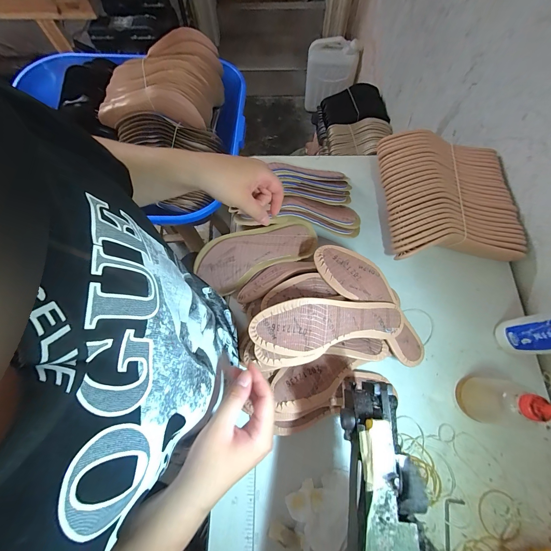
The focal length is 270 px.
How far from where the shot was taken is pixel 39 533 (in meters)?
0.139

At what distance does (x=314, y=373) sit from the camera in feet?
1.278

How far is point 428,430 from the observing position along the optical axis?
0.406 metres

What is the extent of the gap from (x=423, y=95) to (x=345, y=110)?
40.3 centimetres

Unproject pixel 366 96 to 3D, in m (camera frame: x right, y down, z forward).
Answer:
(0.374, -0.734, 1.099)

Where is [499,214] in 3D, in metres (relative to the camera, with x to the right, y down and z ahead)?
(0.385, -0.105, 0.460)

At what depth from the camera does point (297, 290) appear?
0.409m

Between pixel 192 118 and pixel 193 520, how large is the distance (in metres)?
0.716

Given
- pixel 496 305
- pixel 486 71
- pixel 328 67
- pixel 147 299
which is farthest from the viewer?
pixel 328 67

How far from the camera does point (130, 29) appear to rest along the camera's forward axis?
1050 millimetres

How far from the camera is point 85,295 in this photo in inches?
7.16

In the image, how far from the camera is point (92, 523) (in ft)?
0.513

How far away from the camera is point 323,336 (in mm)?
358

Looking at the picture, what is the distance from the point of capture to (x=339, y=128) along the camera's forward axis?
1.029 meters

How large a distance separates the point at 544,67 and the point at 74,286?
70.3 cm

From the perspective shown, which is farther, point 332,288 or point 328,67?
point 328,67

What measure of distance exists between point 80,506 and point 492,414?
48.8 centimetres

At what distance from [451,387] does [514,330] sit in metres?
0.128

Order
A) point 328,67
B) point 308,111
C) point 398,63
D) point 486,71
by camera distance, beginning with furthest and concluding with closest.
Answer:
point 308,111 → point 328,67 → point 398,63 → point 486,71

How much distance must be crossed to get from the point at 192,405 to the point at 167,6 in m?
1.603

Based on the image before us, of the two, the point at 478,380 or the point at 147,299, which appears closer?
the point at 147,299

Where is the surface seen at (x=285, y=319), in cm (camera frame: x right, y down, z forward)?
(1.4, 6.0, 36.0)

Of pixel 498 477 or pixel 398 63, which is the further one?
pixel 398 63
